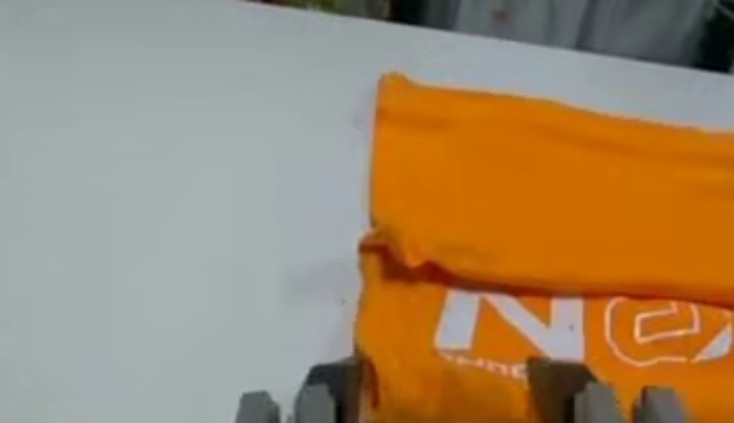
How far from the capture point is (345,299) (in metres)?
0.281

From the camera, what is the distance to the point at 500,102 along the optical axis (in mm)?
469

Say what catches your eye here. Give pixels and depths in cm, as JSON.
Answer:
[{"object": "shirt", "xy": [679, 239], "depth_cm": 35.3}]

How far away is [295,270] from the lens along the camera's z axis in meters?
0.294

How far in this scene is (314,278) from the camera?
291 millimetres

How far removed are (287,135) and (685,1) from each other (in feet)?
6.176

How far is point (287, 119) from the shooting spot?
0.425m

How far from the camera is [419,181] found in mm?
373

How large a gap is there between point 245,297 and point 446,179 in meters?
0.149

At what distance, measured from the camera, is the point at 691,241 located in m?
0.353

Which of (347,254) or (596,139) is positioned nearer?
(347,254)

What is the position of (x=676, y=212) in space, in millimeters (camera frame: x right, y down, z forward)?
(179, 1, 380)

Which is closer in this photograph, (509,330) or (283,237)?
(509,330)

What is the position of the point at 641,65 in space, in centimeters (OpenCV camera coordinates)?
(26.3, -14.0, 63.4)

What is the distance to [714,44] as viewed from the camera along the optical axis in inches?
72.47

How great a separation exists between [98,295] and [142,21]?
1.102 ft

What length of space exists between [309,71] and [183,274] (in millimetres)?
252

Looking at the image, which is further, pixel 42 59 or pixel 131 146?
pixel 42 59
